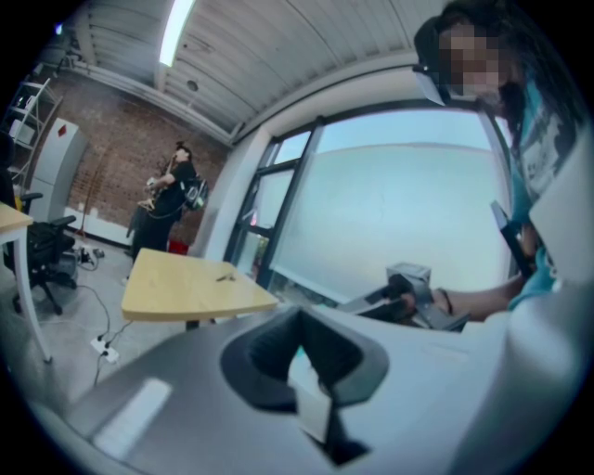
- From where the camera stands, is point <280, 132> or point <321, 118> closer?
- Point <321, 118>.
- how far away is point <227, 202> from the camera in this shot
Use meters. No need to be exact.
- 1.8 metres.
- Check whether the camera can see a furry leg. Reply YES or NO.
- NO.
